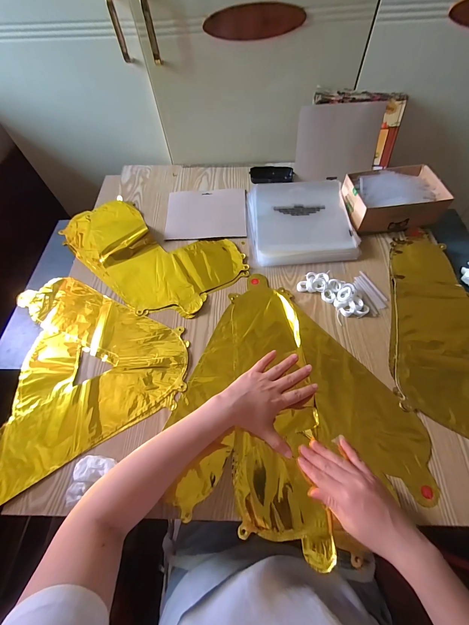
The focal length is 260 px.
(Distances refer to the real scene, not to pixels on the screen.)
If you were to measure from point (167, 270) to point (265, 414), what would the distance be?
0.36 meters

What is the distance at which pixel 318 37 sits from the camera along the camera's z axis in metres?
0.54

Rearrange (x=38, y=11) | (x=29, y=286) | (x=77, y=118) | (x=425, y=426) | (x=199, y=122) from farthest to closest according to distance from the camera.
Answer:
(x=77, y=118) → (x=38, y=11) → (x=199, y=122) → (x=29, y=286) → (x=425, y=426)

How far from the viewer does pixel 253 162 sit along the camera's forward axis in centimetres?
75.8

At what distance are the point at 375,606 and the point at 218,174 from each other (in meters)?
0.95

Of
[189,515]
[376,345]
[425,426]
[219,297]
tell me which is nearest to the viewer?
[189,515]

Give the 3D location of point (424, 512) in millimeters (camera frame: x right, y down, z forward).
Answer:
(251, 265, 346)

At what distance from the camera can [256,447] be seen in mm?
393

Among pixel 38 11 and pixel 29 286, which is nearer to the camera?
pixel 29 286

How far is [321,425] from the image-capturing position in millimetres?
404

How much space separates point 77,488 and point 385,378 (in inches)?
19.51

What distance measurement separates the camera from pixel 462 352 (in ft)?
1.45

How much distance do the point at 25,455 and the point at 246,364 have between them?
375 mm

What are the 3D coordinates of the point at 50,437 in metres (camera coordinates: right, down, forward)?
(-0.294, 0.199, 0.418)

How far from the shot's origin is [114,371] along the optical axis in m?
0.46

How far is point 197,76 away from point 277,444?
2.543 ft

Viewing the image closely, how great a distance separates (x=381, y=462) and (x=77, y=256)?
2.343ft

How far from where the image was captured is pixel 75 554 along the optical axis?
0.869 feet

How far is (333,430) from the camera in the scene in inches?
15.79

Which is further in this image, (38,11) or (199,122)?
(38,11)

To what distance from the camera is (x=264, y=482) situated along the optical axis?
1.212ft

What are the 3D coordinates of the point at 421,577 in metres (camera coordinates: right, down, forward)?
(0.196, 0.278, 0.275)

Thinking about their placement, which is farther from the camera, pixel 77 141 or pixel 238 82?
pixel 77 141
